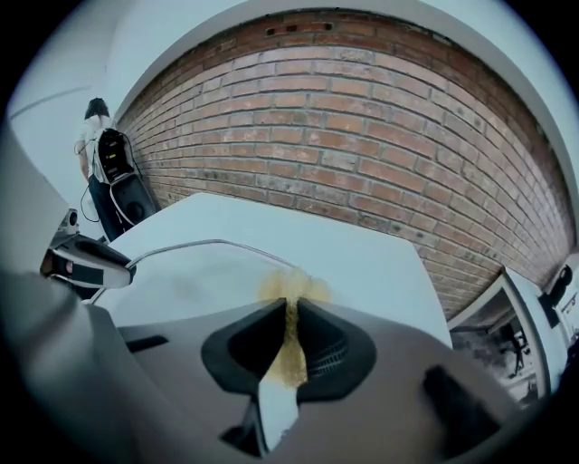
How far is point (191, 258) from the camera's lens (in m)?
0.240

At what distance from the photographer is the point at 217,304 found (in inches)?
7.06

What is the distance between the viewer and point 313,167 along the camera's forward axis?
43.9 centimetres

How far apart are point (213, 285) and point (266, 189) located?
1.418 feet

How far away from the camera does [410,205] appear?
38.6 cm

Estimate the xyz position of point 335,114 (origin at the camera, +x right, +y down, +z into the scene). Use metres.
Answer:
(0.134, -0.356, 0.329)

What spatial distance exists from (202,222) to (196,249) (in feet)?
0.375

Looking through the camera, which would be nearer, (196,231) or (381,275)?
(381,275)

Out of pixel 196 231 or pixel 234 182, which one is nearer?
pixel 196 231

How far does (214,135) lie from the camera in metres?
0.485

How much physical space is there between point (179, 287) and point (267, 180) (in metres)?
0.461

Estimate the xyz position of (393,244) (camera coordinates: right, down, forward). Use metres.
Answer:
(0.289, 0.034, 0.334)

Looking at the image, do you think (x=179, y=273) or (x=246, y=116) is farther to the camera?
(x=246, y=116)

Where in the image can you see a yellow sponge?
(294,289)

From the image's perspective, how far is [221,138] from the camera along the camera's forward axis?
0.484 m

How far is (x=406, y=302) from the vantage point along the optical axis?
194 millimetres

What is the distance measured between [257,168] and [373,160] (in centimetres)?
41.8

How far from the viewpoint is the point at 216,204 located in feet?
1.426
